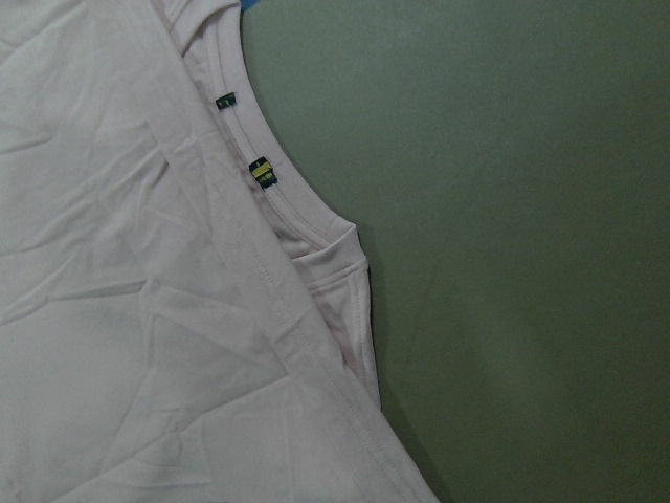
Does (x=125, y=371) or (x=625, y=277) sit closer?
(x=625, y=277)

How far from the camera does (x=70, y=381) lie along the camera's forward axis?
31.2cm

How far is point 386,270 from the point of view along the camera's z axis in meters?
0.275

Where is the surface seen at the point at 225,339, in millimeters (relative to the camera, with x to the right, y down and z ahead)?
(-67, 54, 292)

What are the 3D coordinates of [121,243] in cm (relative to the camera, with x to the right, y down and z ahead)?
(-13.5, -0.4, 30.5)

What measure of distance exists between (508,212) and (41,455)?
0.331 m

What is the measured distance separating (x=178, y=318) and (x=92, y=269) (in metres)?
0.066

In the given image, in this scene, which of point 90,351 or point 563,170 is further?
point 90,351

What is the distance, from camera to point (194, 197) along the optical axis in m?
0.294

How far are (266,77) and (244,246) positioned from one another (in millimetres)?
102

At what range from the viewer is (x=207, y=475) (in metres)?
0.294

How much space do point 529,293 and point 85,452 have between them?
29.0 cm

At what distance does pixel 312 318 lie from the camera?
28.1 centimetres

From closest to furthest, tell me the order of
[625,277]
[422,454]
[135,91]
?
[625,277]
[422,454]
[135,91]

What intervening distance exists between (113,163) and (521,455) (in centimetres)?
29.5

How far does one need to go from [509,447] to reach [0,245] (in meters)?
0.342

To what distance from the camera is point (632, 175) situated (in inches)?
9.83

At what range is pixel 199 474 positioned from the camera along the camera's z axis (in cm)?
29.5

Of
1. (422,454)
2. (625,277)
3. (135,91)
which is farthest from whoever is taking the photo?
(135,91)

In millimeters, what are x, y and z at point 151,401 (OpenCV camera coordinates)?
(-115, 94, 301)

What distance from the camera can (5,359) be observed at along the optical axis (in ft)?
1.057

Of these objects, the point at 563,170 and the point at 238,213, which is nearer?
the point at 563,170

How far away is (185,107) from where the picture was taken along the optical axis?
0.968ft
